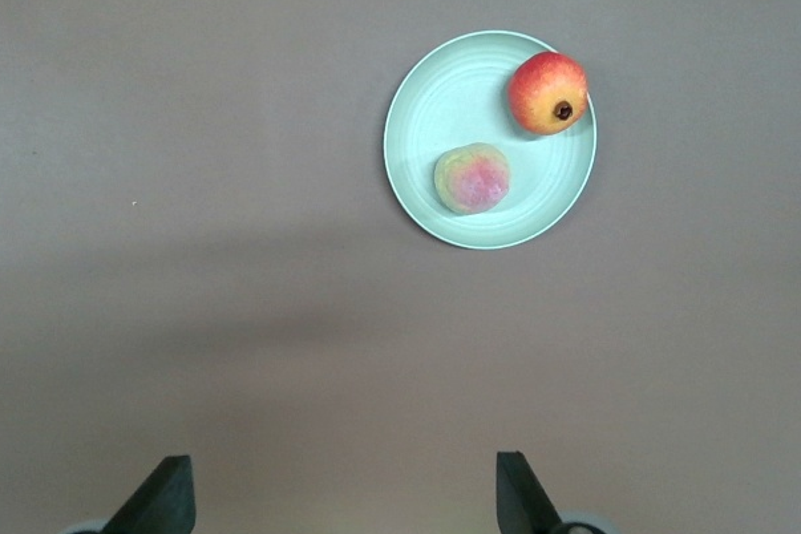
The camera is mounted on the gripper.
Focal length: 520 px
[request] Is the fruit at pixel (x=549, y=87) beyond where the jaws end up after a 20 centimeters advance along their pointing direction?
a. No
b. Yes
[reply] b.
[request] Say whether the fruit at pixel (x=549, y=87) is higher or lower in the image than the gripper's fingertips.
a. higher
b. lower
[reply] a.
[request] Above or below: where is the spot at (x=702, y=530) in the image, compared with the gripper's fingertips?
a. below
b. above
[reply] a.
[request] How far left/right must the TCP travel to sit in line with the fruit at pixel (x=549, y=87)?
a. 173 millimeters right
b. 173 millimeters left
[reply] a.
